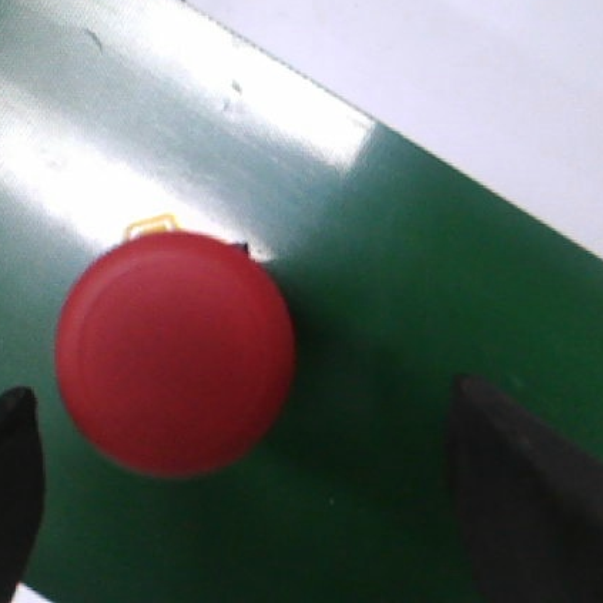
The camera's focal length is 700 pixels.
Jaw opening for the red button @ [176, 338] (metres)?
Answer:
approximately 0.037 m
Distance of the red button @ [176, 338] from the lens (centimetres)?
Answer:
approximately 10.8 cm
